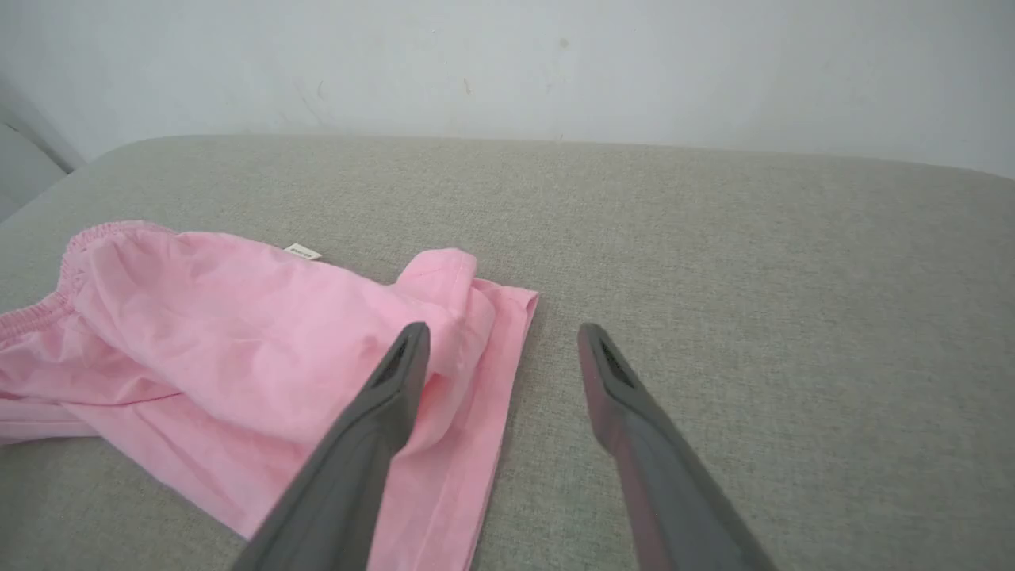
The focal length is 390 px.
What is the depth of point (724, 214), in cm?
26.4
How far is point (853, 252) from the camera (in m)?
0.231
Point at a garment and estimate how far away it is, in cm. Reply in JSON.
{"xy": [199, 350], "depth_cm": 17.4}
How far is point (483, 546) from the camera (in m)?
0.153
